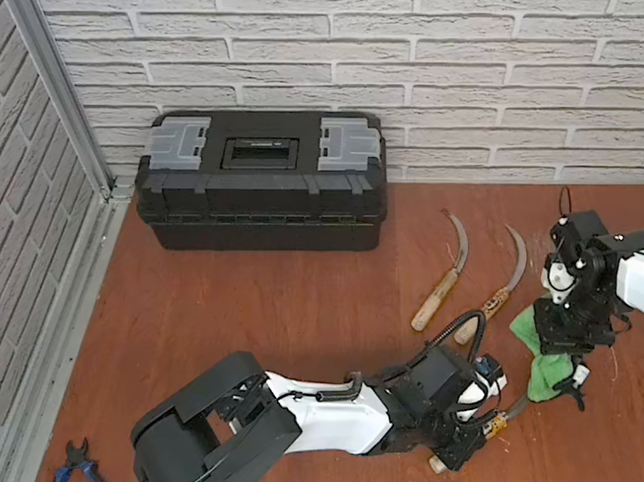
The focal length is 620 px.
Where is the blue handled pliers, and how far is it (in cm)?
(74, 460), 87.2 cm
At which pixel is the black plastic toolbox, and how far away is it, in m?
(206, 180), 0.997 m
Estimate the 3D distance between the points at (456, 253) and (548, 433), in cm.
34.9
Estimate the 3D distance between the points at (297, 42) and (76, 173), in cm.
49.8
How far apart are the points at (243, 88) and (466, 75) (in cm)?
39.7
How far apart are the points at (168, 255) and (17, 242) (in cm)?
23.9
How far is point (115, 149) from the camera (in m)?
1.206
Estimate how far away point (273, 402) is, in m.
0.530
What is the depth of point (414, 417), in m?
0.727
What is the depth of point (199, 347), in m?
1.005
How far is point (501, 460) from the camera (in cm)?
89.6
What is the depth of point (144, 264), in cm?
110.9
